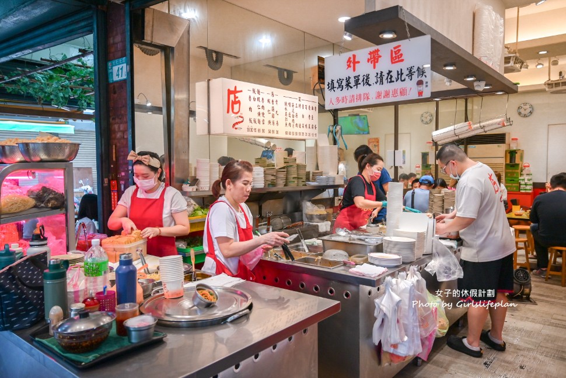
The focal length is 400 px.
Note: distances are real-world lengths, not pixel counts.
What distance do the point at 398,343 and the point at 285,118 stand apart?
10.9 ft

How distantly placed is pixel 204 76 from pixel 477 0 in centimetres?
340

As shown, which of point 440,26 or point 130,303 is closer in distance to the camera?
point 130,303

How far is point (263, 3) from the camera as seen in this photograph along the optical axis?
17.2ft

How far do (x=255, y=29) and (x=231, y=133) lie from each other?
224cm

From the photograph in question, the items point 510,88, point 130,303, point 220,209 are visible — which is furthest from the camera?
point 510,88

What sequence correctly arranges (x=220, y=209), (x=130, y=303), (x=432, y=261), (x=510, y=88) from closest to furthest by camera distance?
(x=130, y=303) → (x=220, y=209) → (x=432, y=261) → (x=510, y=88)

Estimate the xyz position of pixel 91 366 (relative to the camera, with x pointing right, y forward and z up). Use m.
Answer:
(-0.63, 1.30, -0.58)

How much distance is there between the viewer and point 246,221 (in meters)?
2.71

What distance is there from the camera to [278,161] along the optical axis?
5.27 m

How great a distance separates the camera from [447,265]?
327 cm

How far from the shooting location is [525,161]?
1090cm

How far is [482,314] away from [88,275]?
10.5 feet

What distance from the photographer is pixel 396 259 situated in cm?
292

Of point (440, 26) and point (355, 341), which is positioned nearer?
point (355, 341)

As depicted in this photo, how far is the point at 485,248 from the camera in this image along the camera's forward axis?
3424 millimetres

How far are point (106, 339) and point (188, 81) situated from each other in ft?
10.9

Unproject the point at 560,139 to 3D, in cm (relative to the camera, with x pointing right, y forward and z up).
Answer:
(729, 1041, 129)

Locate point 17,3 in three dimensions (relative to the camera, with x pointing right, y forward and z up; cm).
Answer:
(-265, 396, 186)

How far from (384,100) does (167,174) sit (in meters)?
2.31

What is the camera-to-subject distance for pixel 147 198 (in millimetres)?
3324

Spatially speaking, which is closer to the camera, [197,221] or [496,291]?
[496,291]

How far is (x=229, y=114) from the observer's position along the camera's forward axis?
446cm
